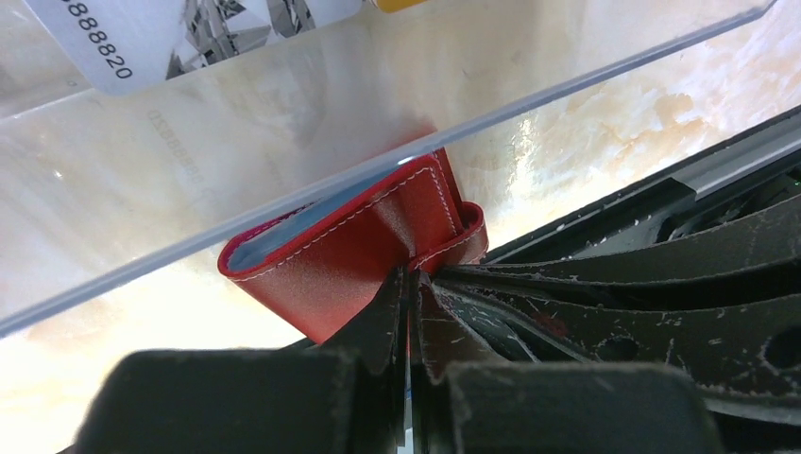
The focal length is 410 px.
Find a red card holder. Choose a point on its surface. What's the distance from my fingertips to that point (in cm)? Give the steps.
Where the fingertips would meet: pixel (407, 280), depth: about 14.9 cm
Red card holder: pixel (407, 224), depth: about 13.5 cm
Ahead = object depth - fingertip depth = 13.5 - 14.9 = -1.4 cm
Right of the fingertips: about 0.0 cm
Down from the fingertips: about -2.0 cm
Distance = sqrt(ahead^2 + right^2 + down^2) = sqrt((-1.4)^2 + 0.0^2 + (-2.0)^2) = 2.4 cm
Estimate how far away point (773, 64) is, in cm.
20.0
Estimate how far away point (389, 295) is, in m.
0.112
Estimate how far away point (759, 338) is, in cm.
6.8
